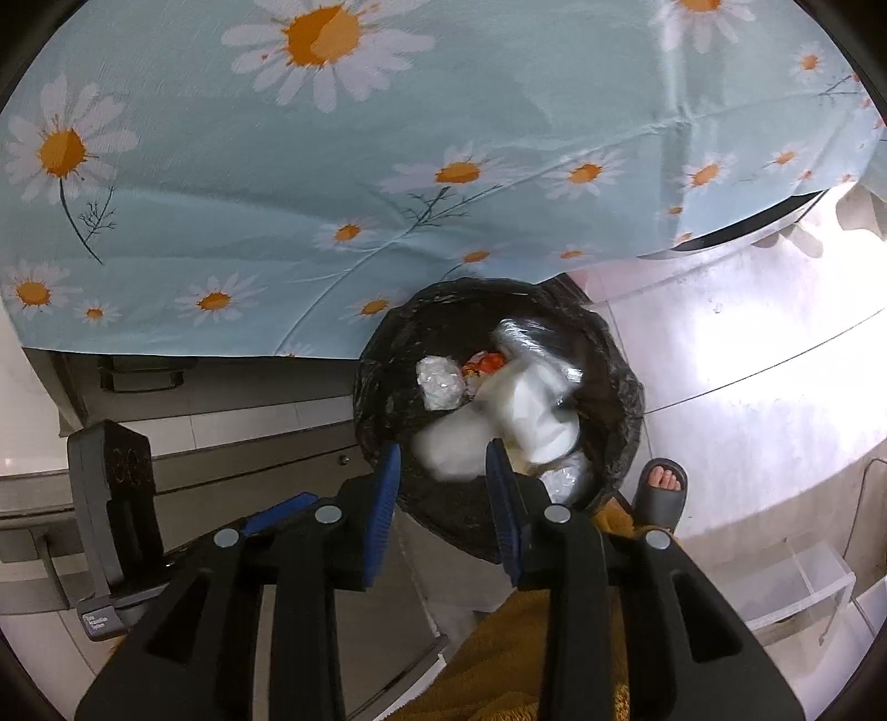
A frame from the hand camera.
Tell me how wide the trash at <438, 376> is. around 4.9 cm
Say how far the trash at <438, 376> is from the cloth at <226, 176>. around 28.4 cm
So how far away from us is the trash at <438, 376> in this picture? around 35.7 cm
How far into the scene is the cloth at <226, 176>, counting from the camera? around 9.9 cm
